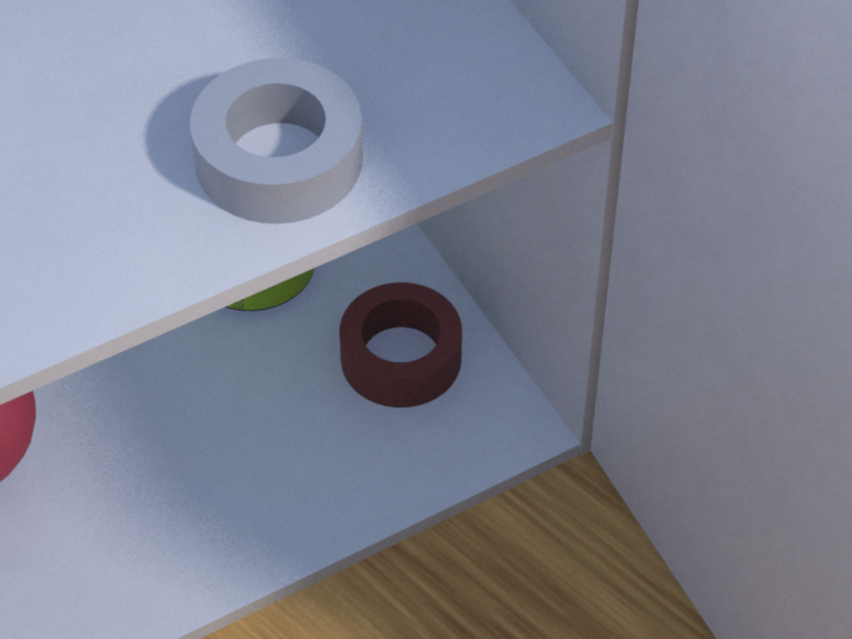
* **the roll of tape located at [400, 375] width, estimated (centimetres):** 5
